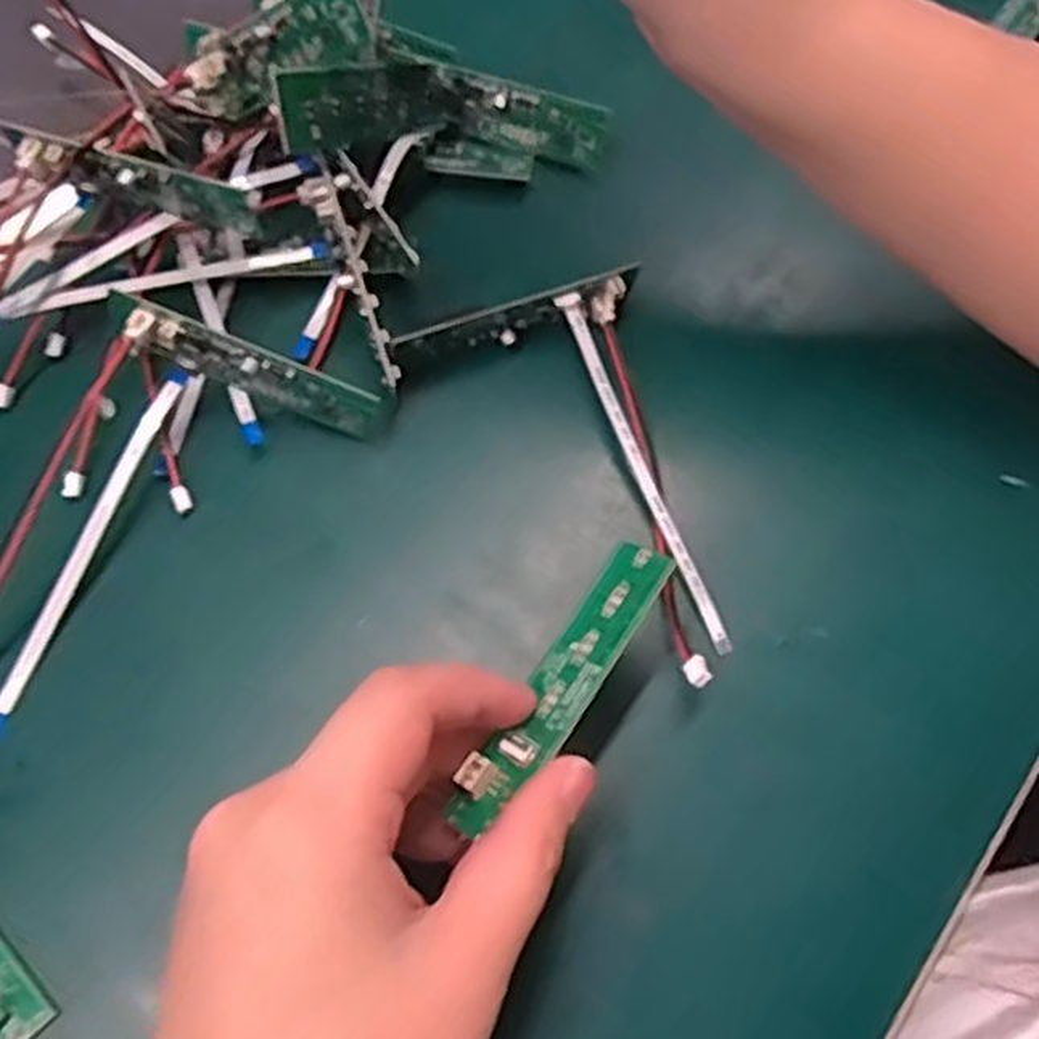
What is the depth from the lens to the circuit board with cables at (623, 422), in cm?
29.4
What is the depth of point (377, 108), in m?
0.32
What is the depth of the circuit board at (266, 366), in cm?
29.4
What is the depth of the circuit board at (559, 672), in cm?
24.3
